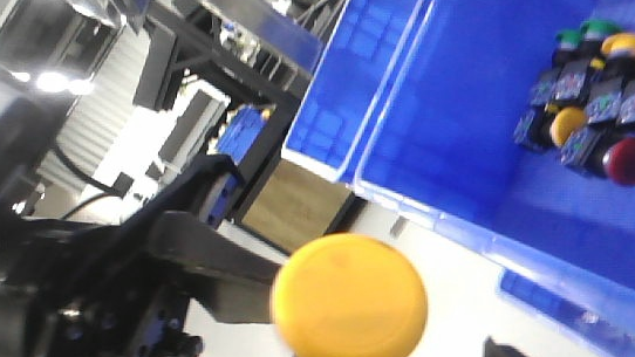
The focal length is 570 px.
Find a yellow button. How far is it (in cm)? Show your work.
Location: (348, 296)
Edge pixels: (289, 346), (411, 264)
Size in the image = sqrt((411 - 289)^2 + (346 - 264)^2) = 147 px
Real size ≈ 3.5 cm
Distance = focal length * real size / size in the image = 570 * 3.5 / 147 = 13.6 cm
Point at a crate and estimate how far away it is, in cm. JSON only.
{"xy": [435, 156], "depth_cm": 59.5}
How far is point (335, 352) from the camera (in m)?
0.130
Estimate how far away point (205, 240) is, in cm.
20.6
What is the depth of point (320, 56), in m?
1.073
